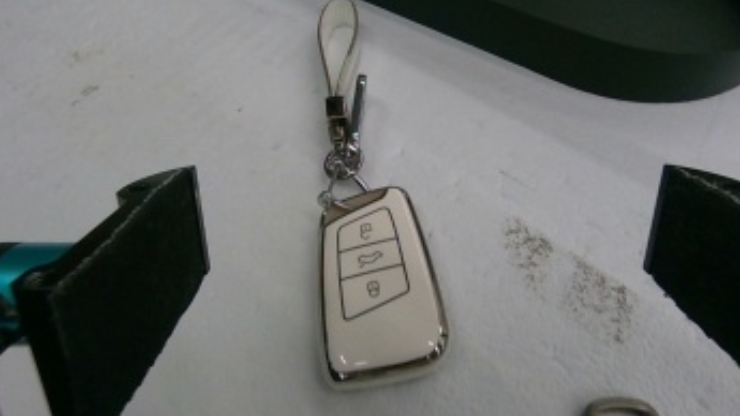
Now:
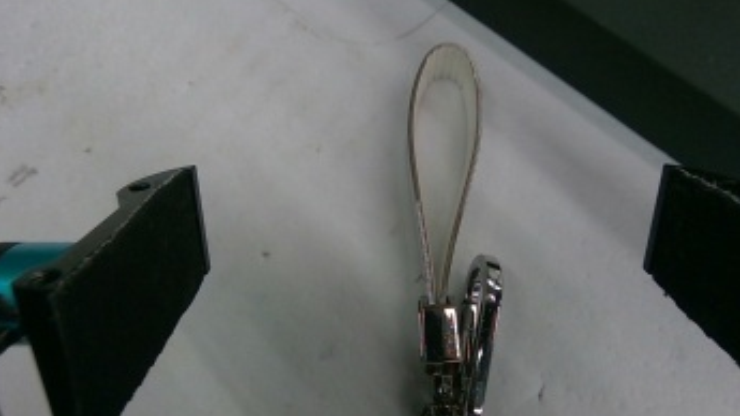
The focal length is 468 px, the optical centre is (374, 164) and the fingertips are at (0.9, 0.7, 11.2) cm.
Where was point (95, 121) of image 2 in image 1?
[135, 62]
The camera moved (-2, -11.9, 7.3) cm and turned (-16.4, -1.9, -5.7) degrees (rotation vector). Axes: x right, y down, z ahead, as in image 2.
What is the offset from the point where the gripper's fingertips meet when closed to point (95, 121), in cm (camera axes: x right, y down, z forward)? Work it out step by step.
Same point in image 1: (135, 62)
Lens distortion: small
Without the rotation = (135, 62) rotated by (16.4, 1.9, 5.7) degrees = (146, -115)
Disparity in y = -115 - 121 = -236 px
Pixels from centre = -115 - 164 = -279 px
Depth = (focal length * move down - pixels from centre * move ahead) / disparity = (468 * (-11.9) - (-279) * 7.3) / (-236) = (-5569.2 - (-2036.7)) / (-236) = -3532.5 / (-236) = 15.0 cm
Right of the camera = (x - centre x) * depth / focal length = (95 - 374) * 15.0 / 468 = -8.9 cm
Down from the camera = (y - centre y) * depth / focal length = (121 - 164) * 15.0 / 468 = -1.4 cm
Offset = (right, down, depth) - fingertips = (-8.9, -1.4, 15.0) - (0.9, 0.7, 11.2) = (-9.8, -2.1, 3.8) cm
Would closing now pinch that exact spot? no
